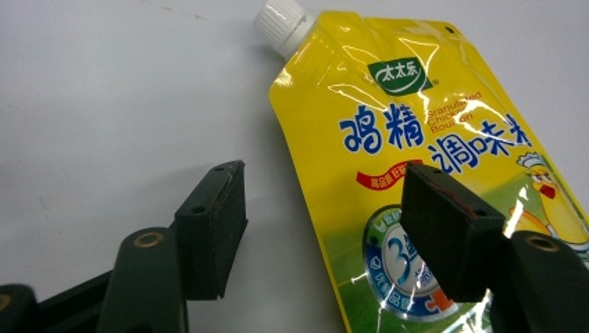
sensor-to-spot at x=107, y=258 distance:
10 centimetres.
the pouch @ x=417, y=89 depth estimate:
15 centimetres.
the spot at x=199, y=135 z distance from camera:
12 centimetres.
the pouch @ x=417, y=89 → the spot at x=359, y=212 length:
8 centimetres.
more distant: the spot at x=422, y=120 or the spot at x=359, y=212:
The spot at x=422, y=120.
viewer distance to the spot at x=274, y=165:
13 centimetres.
